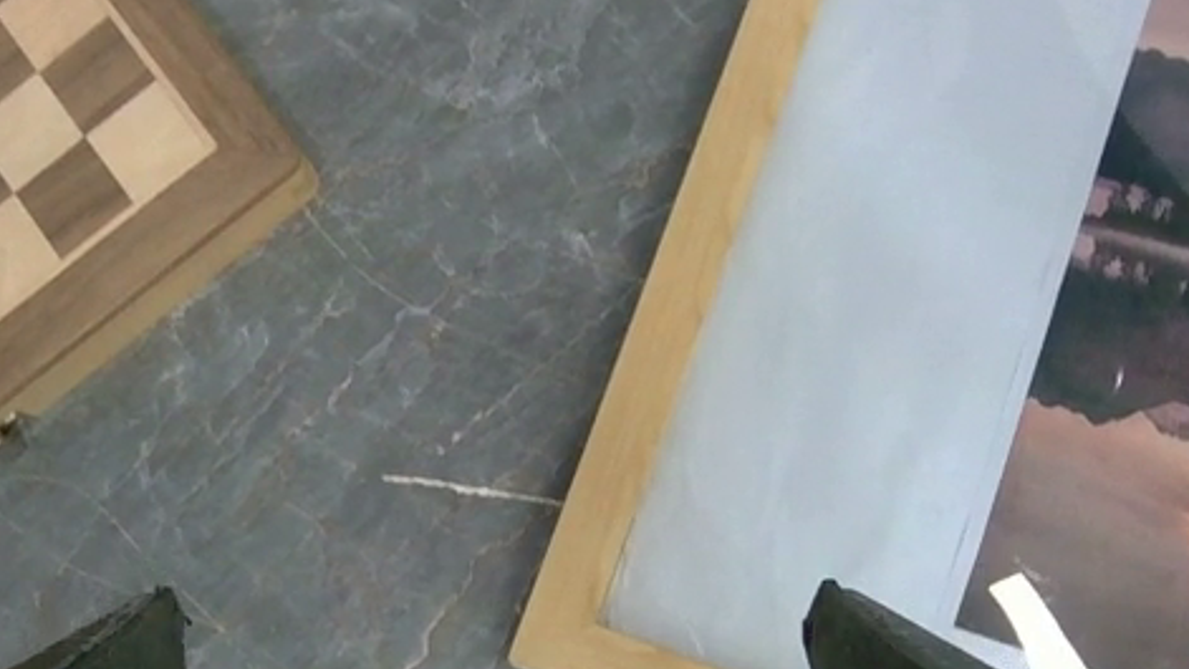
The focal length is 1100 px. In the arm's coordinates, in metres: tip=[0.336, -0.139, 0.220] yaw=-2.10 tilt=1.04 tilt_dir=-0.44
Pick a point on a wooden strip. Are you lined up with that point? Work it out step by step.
Wooden strip: at (571, 650)
Going straight down, the gripper lands at: (595, 639)
Gap right in the picture ~ -0.007 m
Gap up in the picture ~ -0.003 m
Picture right, in the arm's axes = (cos(yaw), sin(yaw)) = (cos(-2.10), sin(-2.10)) = (-0.505, -0.863)
Picture up, in the arm's axes = (-sin(yaw), cos(yaw)) = (0.863, -0.505)
Move = gap right * picture right + gap up * picture up = -0.007 * (-0.505, -0.863) + (-0.003) * (0.863, -0.505) = (0.001, 0.008) m
New position = tip + move = (0.336, -0.139) + (0.001, 0.008) = (0.337, -0.131) m
Length of the move = sqrt(0.001**2 + 0.008**2) = 0.008 m
Lined up (within 0.02 m)? 0.008 < 0.02, so yes
